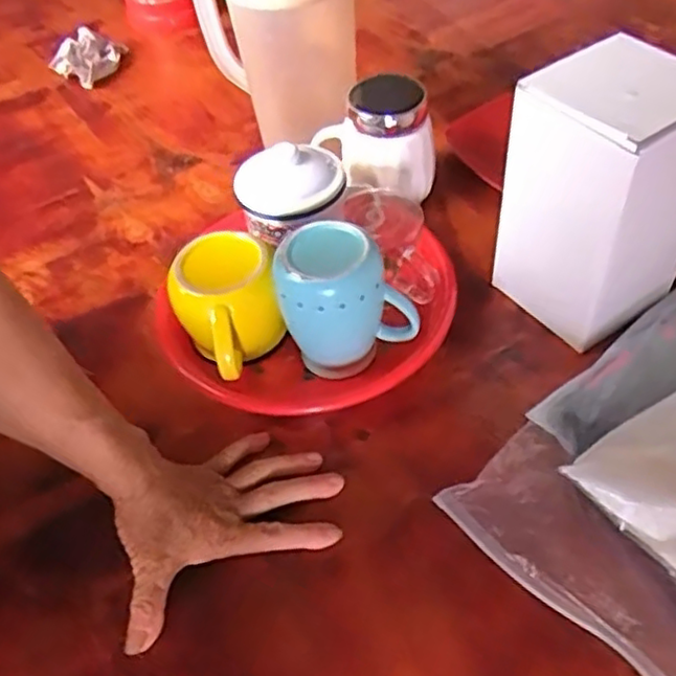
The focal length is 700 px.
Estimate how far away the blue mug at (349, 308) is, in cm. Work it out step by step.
Edges: (291, 231), (371, 361)
Actual size ≈ 12.0 cm
Size in the image = √((371 − 291)² + (361 − 231)²) = 153 px
Distance = focal length × actual size / size in the image = 700 × 12.0 / 153 = 54.9 cm
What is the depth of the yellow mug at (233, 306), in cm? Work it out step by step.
Edges: (227, 231), (228, 381)
Actual size ≈ 12.4 cm
Size in the image = √((228 − 227)² + (381 − 231)²) = 150 px
Distance = focal length × actual size / size in the image = 700 × 12.4 / 150 = 57.9 cm
